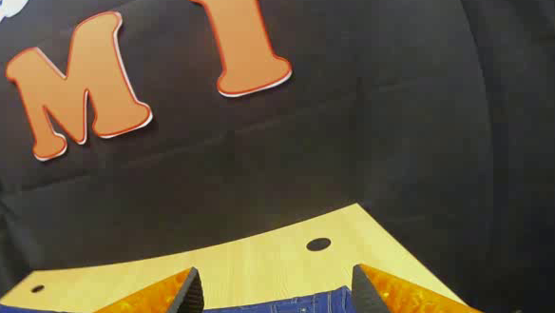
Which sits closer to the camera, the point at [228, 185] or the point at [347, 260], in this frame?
the point at [347, 260]

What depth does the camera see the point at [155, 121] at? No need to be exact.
617 millimeters

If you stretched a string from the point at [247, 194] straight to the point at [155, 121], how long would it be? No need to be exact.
282 millimeters

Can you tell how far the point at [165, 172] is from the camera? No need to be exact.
646 millimeters

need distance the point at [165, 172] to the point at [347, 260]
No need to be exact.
433 millimeters

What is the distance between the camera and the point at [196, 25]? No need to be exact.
581 millimeters

